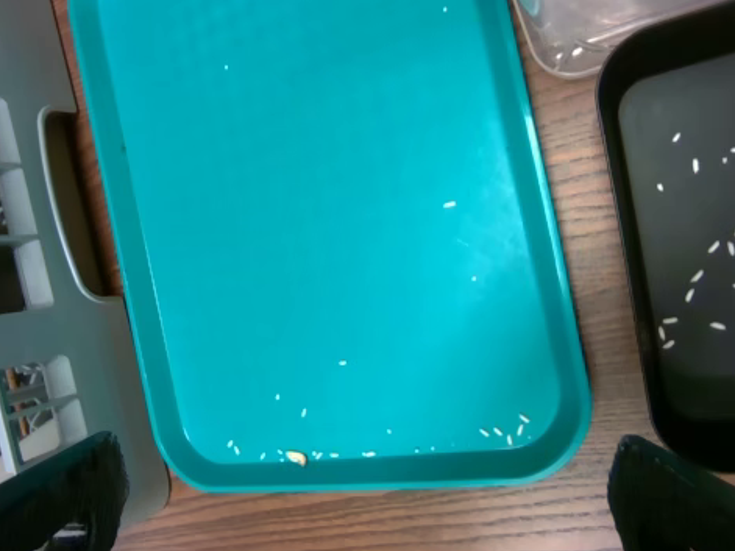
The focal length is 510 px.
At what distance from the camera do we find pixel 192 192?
356mm

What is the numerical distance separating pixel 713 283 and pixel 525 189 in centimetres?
9.7

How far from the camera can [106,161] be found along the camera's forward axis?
376mm

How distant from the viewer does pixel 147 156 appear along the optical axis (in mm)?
372

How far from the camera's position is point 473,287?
0.28 meters

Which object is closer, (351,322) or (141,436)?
(351,322)

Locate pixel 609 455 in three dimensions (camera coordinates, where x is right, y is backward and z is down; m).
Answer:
(0.125, -0.260, 0.093)

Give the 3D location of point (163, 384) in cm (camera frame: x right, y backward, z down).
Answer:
(-15.2, -37.6, 8.1)

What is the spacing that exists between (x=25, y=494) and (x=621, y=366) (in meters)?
0.26

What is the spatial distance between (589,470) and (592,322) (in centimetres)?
7.9

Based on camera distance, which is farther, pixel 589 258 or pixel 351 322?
pixel 351 322

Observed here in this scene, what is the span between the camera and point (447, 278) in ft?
0.94

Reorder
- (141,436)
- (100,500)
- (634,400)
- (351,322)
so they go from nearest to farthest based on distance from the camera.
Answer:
(100,500)
(634,400)
(351,322)
(141,436)

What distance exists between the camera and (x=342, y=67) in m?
0.30

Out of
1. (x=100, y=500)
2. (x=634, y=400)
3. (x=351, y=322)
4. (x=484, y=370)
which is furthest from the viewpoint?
(x=351, y=322)

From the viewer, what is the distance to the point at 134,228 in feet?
1.24

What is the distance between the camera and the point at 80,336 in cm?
36.8

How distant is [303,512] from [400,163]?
241 mm

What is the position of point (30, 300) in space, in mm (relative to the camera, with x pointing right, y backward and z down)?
(-236, -351, 17)

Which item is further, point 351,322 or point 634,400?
point 351,322

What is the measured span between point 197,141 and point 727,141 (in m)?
0.31

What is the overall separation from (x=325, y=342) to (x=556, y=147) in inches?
6.91

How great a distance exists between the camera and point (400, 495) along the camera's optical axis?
0.31 meters
